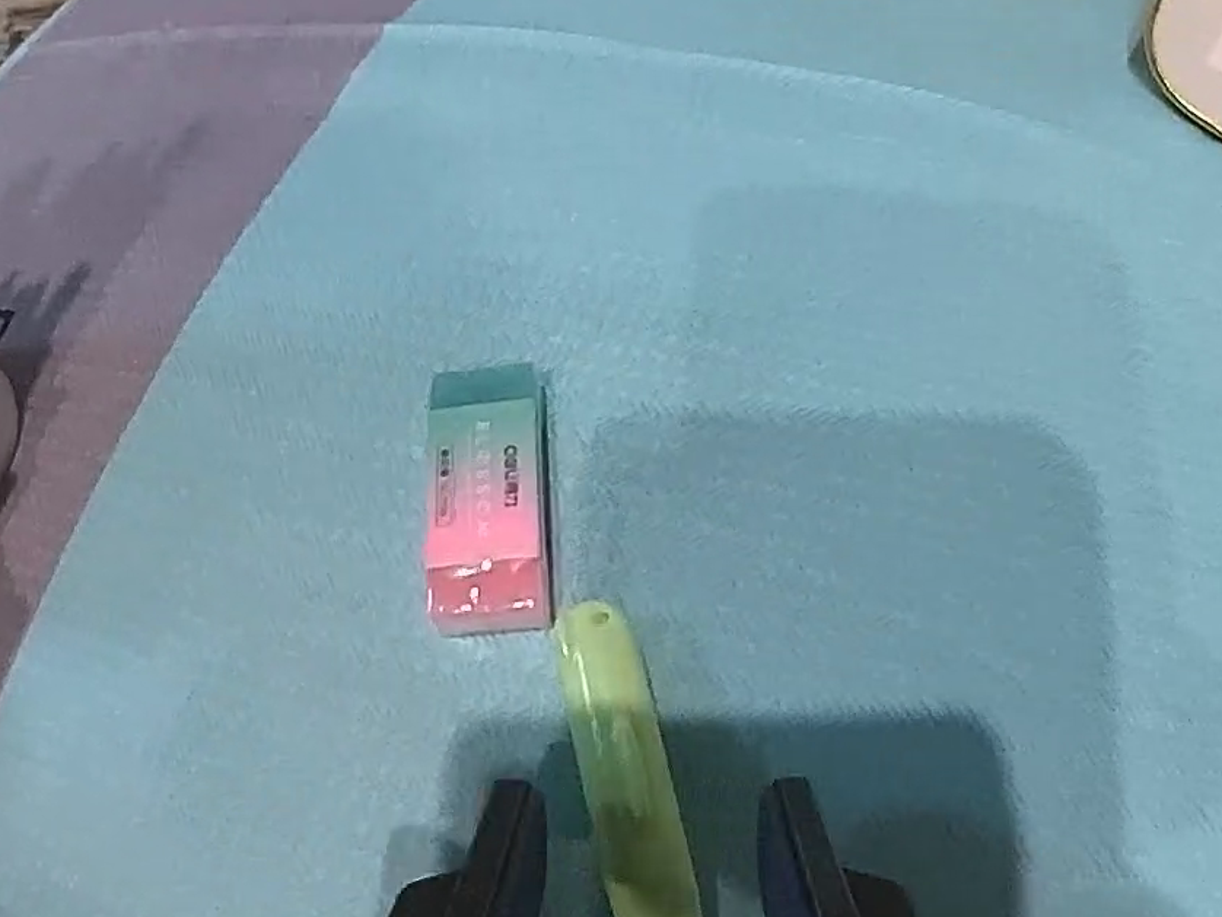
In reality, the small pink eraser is 2.0 cm wide.
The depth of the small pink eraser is 14.5 cm.
